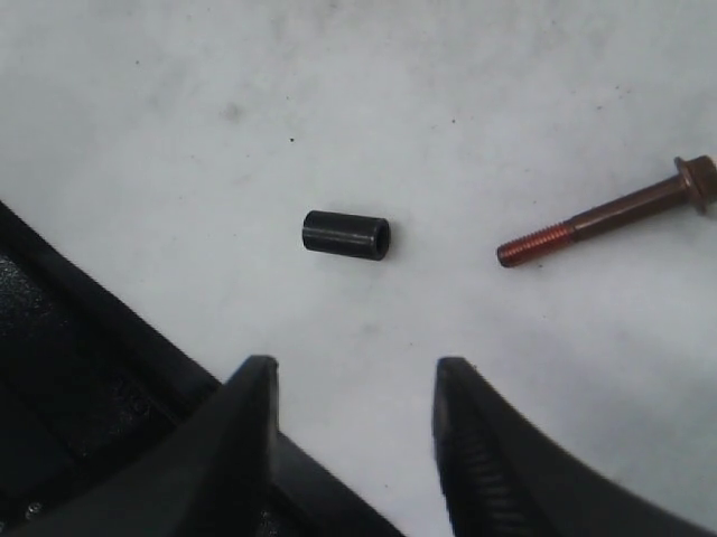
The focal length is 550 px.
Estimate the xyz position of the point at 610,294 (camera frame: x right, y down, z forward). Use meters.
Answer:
(0.087, 0.018, 0.193)

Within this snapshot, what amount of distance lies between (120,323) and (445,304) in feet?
0.566

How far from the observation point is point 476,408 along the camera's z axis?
0.093 metres

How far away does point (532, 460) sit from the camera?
0.079 m

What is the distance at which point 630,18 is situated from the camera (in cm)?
18.6

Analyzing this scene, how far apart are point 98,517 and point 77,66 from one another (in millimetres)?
290

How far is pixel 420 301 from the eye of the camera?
8.77 inches

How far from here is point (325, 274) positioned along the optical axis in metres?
0.240

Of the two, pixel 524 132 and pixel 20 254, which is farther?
pixel 20 254

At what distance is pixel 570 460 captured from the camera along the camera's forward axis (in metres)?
0.080

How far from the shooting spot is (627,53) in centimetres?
18.7

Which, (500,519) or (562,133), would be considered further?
(562,133)

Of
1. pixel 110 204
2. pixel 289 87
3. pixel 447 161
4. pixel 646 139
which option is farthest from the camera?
pixel 110 204

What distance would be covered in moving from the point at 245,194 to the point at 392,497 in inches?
5.82

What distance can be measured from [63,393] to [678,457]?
288 millimetres

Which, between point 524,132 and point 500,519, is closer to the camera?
point 500,519

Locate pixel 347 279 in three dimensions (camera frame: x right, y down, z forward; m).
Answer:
(-0.005, 0.015, 0.236)

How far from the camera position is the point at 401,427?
23.0cm

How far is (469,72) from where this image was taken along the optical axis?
209 mm

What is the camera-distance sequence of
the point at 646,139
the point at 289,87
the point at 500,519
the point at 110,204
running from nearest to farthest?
the point at 500,519 → the point at 646,139 → the point at 289,87 → the point at 110,204

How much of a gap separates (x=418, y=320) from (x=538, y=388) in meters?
0.052

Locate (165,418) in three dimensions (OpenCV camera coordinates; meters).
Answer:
(-0.094, 0.085, 0.268)

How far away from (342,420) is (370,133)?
0.407 feet
